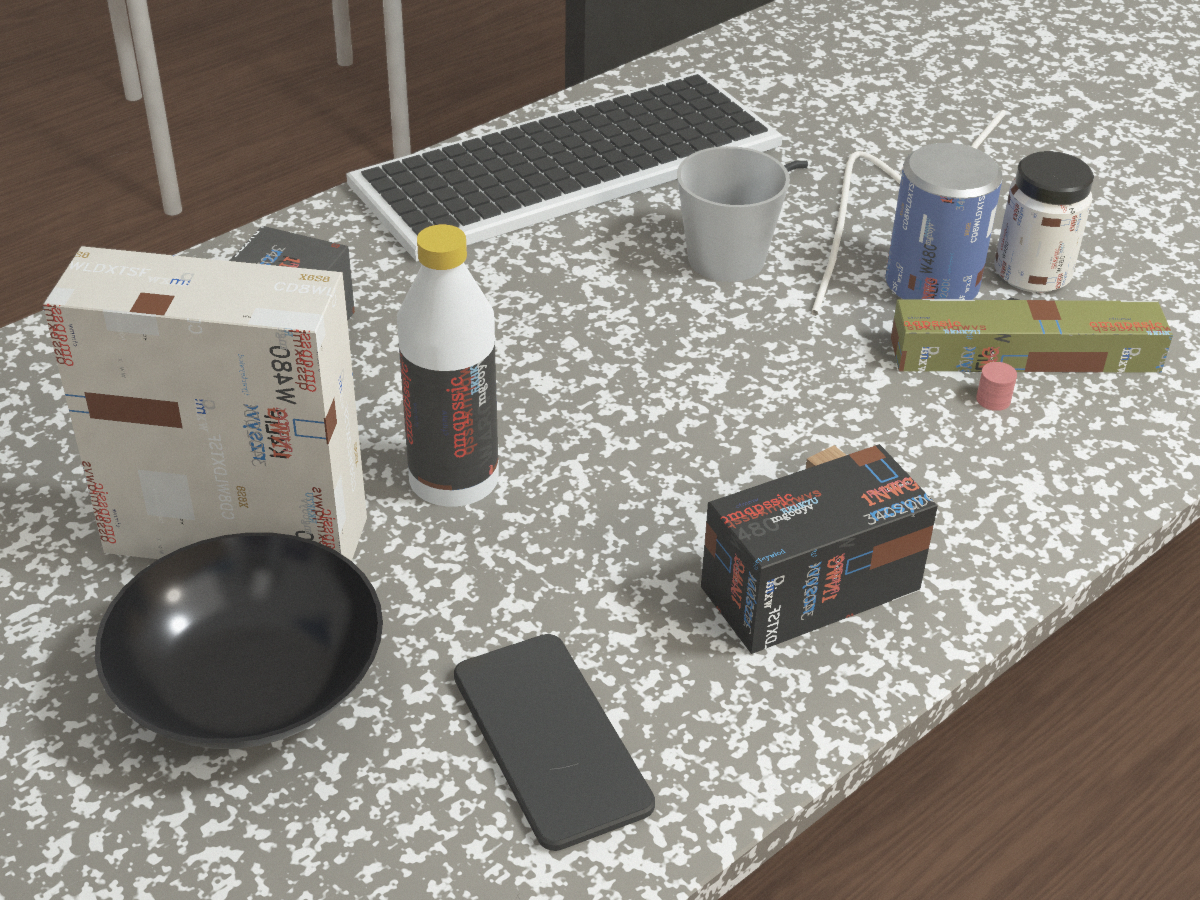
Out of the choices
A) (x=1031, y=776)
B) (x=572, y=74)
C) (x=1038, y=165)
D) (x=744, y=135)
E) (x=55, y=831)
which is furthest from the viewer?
(x=572, y=74)

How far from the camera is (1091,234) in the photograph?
1.39 metres

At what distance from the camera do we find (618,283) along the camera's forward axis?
132.9 cm

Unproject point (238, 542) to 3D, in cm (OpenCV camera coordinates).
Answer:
(-22.5, 5.7, 104.8)

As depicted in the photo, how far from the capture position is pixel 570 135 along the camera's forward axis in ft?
4.81

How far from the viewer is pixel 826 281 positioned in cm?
132.8

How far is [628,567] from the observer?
3.590ft

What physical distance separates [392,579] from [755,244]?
418 millimetres

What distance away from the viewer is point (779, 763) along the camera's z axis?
3.206ft

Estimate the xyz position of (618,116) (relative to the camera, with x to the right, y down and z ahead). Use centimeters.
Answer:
(1.6, -29.4, 148.9)

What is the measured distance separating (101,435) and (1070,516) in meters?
0.63

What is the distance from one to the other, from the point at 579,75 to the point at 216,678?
152.2 centimetres

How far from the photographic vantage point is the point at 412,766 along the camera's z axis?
970mm

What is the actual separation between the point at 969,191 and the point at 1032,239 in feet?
0.29

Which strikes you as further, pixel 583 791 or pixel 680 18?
pixel 680 18

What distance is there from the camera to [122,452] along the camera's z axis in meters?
1.03

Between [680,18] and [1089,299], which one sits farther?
[680,18]
